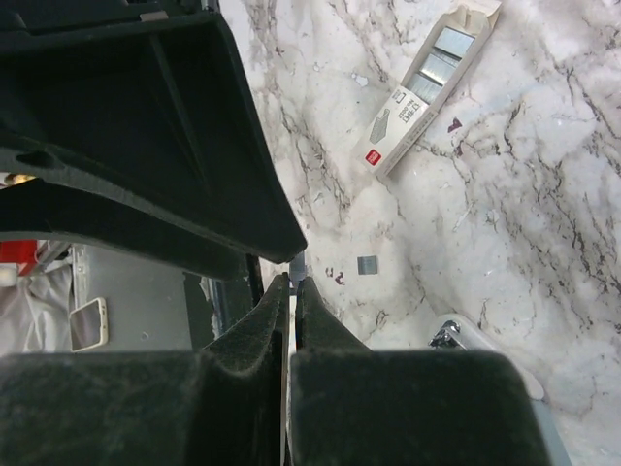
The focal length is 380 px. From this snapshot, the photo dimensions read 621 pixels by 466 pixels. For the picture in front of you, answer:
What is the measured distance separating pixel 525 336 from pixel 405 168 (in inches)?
4.97

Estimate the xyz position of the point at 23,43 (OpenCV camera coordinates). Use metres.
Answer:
(-0.065, -0.043, 0.085)

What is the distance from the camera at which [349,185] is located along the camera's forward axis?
29.3 centimetres

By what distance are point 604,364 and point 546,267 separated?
52 mm

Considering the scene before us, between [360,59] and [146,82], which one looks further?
[360,59]

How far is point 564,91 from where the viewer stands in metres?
0.196

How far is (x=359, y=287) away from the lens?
28.3 cm

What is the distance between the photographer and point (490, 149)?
221mm

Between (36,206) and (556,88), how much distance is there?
0.252 m

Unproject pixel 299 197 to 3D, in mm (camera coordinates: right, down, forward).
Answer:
(-12, -33, 331)

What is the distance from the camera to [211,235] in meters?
0.119

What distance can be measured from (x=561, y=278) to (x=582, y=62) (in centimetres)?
11.0

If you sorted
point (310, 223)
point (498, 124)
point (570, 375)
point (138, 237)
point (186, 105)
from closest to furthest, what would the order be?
1. point (186, 105)
2. point (138, 237)
3. point (570, 375)
4. point (498, 124)
5. point (310, 223)

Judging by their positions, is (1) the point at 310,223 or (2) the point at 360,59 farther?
(1) the point at 310,223

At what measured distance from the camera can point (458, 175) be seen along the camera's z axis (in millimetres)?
234

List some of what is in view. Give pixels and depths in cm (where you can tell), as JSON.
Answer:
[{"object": "small grey square", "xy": [368, 264], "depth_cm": 27.8}, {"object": "staples", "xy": [298, 261]}, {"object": "stapler", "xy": [472, 340], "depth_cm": 21.5}, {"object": "white box", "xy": [428, 83], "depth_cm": 23.8}]

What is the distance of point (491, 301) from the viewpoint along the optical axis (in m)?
0.218

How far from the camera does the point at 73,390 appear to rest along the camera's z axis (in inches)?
1.27
